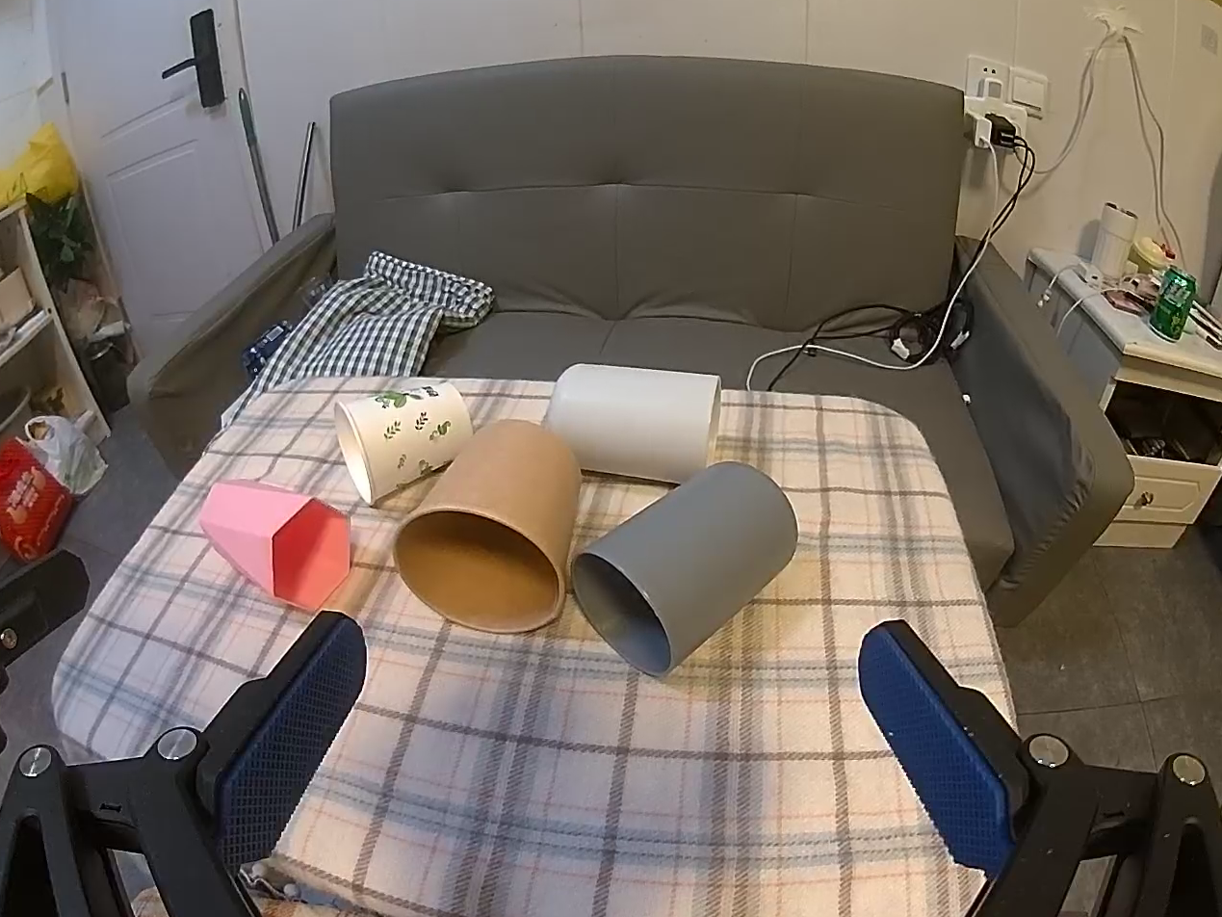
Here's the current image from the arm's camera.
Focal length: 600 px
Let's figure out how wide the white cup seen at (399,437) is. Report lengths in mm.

Maybe 60 mm.

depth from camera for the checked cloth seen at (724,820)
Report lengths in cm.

It's 21.6 cm away.

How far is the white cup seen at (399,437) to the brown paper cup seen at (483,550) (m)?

Best guess: 0.090 m.

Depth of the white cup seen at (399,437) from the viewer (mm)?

Depth: 355 mm.

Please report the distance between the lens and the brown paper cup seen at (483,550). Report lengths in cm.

33.6 cm from the camera.

